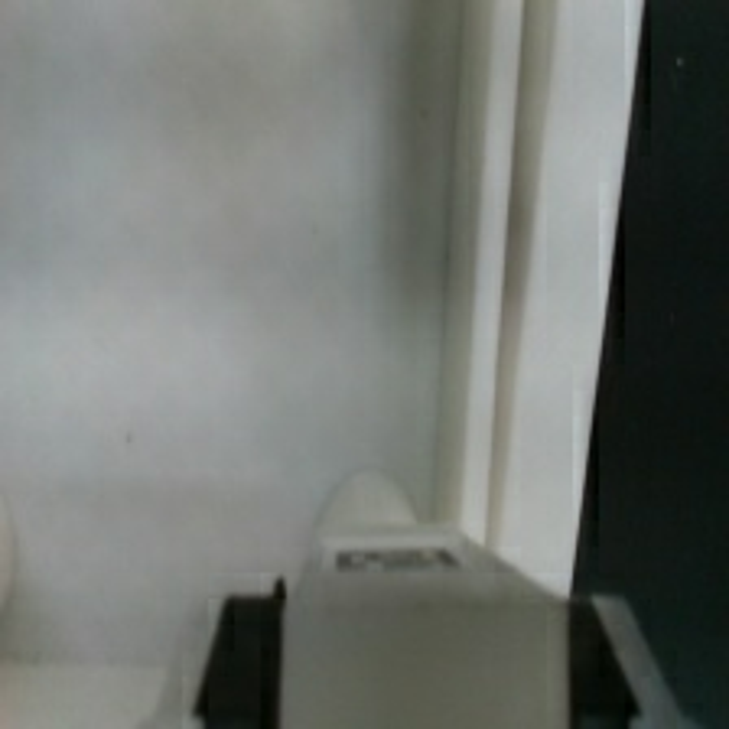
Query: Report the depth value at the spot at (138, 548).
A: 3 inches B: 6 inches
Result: B
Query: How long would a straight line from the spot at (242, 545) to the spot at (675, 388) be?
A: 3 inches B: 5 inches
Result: B
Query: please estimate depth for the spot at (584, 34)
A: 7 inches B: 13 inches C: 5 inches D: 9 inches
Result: C
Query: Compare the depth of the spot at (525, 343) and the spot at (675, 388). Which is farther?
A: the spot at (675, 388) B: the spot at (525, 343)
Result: A
